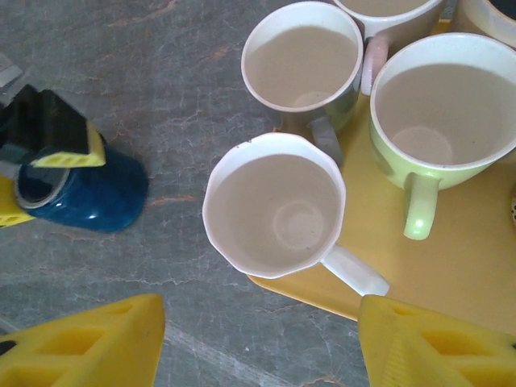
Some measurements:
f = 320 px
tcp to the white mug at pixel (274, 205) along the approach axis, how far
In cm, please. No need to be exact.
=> about 17 cm
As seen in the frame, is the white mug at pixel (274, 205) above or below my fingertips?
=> above
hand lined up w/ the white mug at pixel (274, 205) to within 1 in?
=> nope
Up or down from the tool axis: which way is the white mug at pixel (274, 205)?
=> down
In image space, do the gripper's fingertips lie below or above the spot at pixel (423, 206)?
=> below
